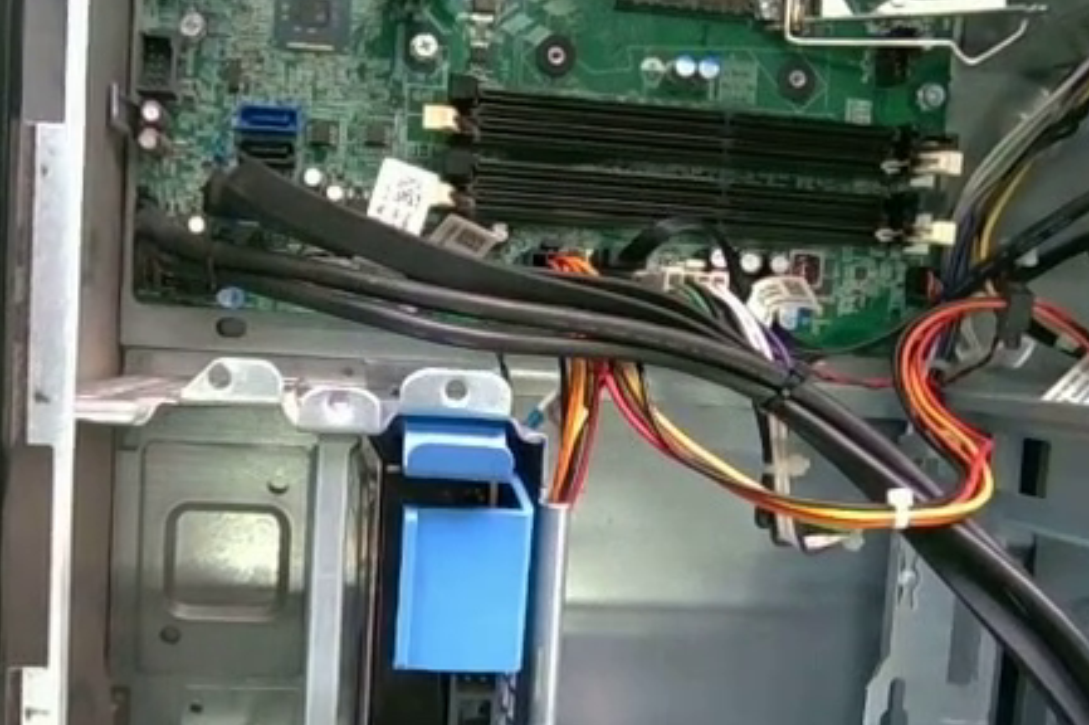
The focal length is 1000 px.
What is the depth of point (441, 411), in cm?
15.5
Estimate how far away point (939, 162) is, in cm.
28.8
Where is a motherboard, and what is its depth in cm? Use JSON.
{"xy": [486, 16], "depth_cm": 28.9}
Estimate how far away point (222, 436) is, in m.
0.305
